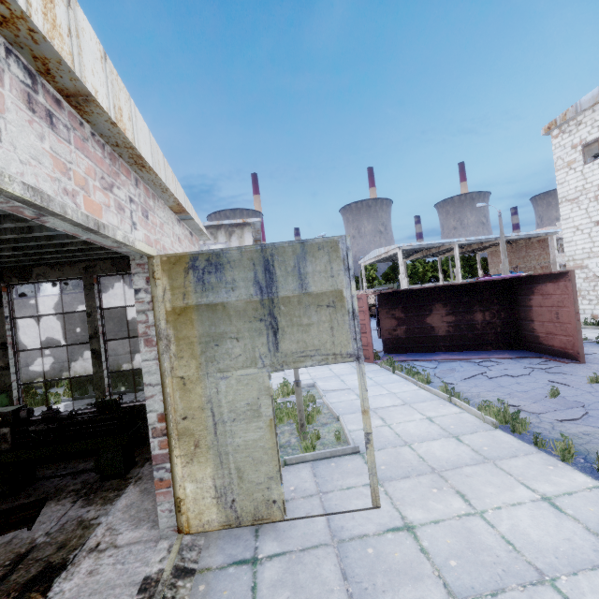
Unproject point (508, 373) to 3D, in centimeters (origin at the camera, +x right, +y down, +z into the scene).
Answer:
(673, 240, 964)

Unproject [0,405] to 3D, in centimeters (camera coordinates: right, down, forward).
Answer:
(-657, 233, 658)

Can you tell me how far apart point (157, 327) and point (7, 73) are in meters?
2.88

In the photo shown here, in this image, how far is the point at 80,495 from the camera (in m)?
5.37

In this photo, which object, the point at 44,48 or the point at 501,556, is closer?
the point at 44,48

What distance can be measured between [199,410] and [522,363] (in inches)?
453

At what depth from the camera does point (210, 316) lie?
13.6ft

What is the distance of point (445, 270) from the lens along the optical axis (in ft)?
215

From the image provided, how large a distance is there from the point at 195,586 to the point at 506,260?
30.0 meters

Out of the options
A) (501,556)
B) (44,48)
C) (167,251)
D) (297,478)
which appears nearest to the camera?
(44,48)

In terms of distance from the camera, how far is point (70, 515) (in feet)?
15.9

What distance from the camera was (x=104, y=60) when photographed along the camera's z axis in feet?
9.07

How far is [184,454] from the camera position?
4105 millimetres

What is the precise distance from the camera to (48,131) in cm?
225

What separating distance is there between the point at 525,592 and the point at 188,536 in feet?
13.0

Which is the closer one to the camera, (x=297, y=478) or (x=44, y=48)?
(x=44, y=48)

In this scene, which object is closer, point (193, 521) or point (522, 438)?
point (193, 521)

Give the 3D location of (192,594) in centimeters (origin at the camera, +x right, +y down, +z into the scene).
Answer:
(-120, 329, 334)

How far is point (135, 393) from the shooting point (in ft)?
41.9

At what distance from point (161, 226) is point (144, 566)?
14.9ft

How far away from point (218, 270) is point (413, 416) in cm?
604

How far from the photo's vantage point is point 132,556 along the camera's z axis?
3852 mm

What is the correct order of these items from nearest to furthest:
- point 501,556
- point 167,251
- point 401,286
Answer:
point 501,556
point 167,251
point 401,286
